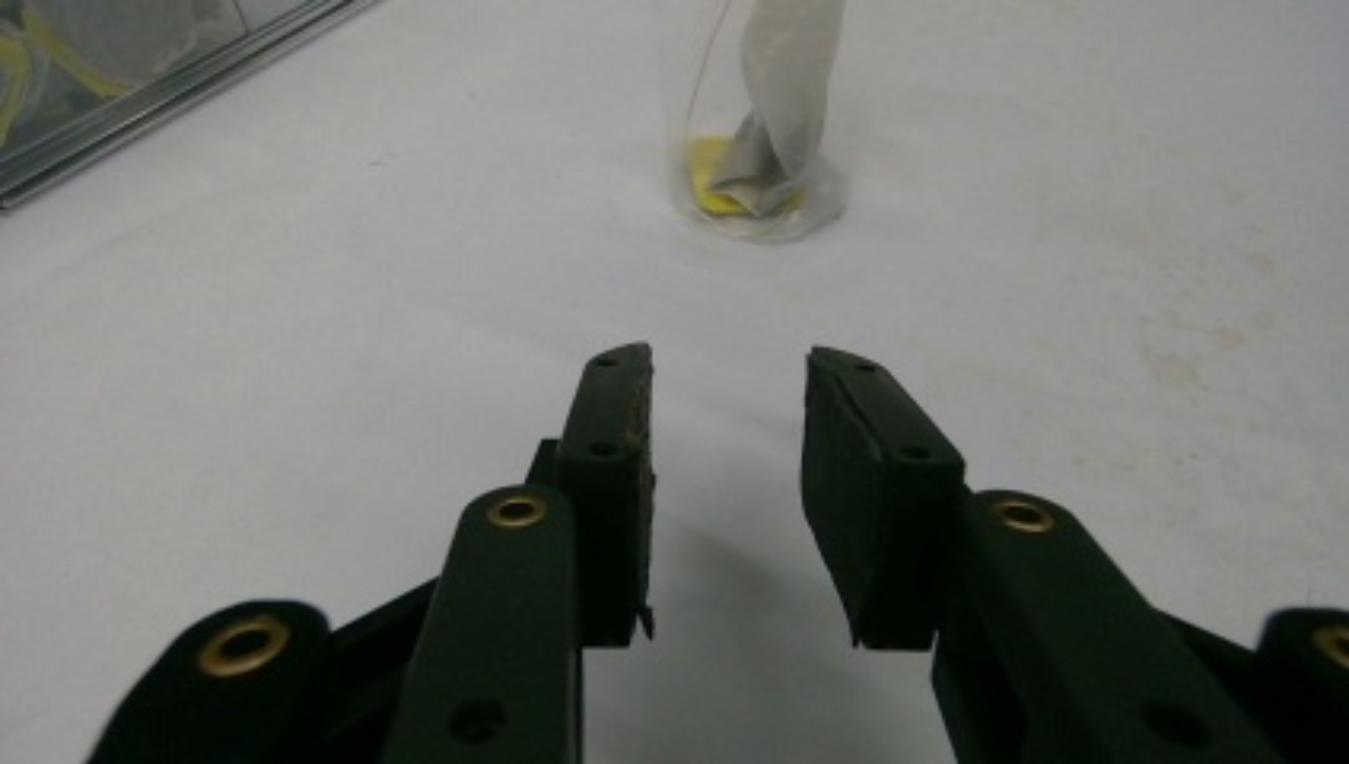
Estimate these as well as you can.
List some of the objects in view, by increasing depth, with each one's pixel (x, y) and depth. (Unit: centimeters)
1. gray cloth: [787, 46]; 14.6 cm
2. yellow sponge: [704, 154]; 18.8 cm

